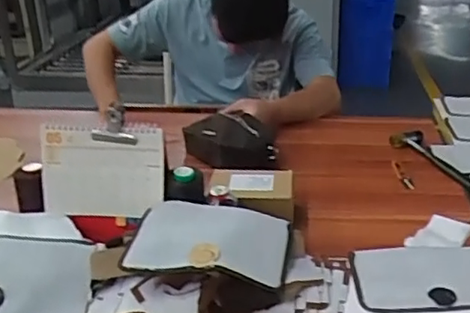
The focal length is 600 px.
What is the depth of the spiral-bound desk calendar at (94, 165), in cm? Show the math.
Endpoints: (42, 170), (164, 170)
True size ≈ 17.5 cm
Apparent size = 164 − 42 = 122 px
Distance = focal length × true size / apparent size = 600 × 17.5 / 122 = 86.1 cm
